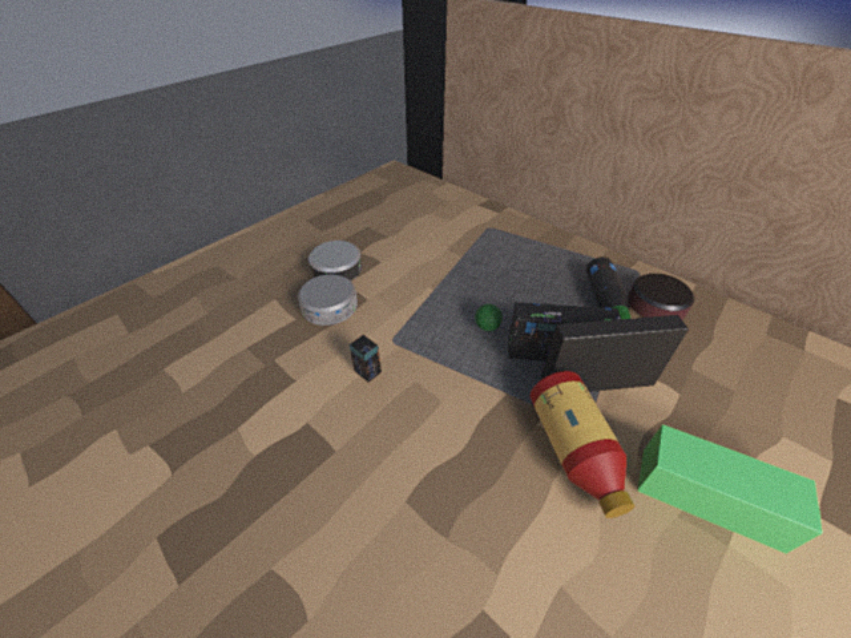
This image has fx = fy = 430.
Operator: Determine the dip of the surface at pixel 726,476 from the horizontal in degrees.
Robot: 0 deg
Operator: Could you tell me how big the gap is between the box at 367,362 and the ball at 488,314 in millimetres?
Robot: 152 mm
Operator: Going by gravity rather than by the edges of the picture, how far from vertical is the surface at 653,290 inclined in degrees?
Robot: 90 deg
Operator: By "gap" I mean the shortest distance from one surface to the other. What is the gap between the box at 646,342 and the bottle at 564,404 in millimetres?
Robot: 8 mm
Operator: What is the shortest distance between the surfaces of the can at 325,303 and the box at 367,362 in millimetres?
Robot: 86 mm
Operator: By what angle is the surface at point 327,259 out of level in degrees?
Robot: 0 deg
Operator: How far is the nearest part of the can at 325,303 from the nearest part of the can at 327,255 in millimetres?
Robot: 8 mm
